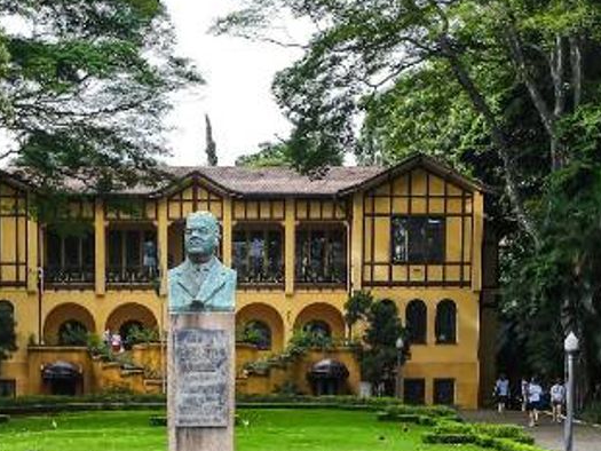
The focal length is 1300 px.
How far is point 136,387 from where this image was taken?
44254 mm

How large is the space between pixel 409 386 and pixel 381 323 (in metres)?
4.10

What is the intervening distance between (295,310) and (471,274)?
655cm

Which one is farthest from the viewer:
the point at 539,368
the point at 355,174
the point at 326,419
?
the point at 355,174

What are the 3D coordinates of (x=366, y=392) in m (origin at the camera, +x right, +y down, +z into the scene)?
(2.22, 5.62, 44.24)

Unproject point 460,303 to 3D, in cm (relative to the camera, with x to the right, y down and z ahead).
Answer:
(578, 284, 4774)

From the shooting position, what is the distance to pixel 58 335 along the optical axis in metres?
48.9

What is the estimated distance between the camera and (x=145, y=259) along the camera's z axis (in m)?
49.0

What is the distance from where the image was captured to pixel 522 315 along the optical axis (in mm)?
43219

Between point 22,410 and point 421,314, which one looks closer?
point 22,410

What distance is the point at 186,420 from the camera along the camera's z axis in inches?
425

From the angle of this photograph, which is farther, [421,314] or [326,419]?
[421,314]

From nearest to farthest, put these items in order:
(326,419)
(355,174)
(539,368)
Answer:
(326,419) → (539,368) → (355,174)

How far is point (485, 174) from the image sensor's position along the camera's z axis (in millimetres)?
49564

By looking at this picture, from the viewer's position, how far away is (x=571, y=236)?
3702 cm

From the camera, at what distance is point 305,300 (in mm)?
48660

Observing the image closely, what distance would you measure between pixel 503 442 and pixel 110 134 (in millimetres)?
13412

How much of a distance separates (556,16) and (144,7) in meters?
11.2

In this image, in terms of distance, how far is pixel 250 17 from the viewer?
37.2 meters

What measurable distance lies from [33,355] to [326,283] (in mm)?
11215

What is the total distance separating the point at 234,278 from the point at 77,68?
2282 cm

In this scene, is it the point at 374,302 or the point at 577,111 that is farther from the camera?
the point at 374,302

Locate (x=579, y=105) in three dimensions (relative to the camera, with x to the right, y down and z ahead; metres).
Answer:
(7.86, -3.38, 37.47)
